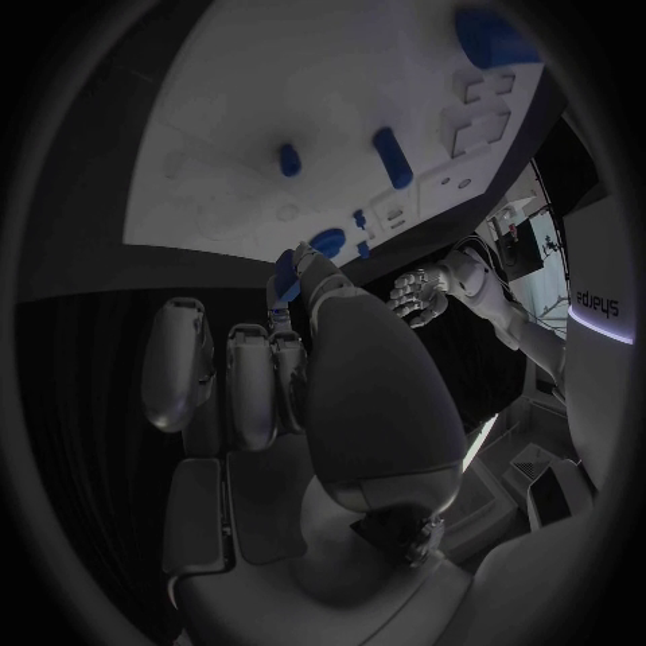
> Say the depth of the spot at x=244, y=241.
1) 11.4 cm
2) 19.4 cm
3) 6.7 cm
2) 19.4 cm
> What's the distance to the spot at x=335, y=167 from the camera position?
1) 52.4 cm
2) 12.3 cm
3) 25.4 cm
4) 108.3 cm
2) 12.3 cm
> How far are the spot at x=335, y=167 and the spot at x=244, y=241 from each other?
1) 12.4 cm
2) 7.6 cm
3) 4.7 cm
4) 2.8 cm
1) 12.4 cm
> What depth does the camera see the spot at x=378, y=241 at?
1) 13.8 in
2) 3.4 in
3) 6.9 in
1) 13.8 in
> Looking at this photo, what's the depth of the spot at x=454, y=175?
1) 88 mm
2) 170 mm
2) 170 mm
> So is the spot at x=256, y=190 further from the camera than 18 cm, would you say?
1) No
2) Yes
1) No
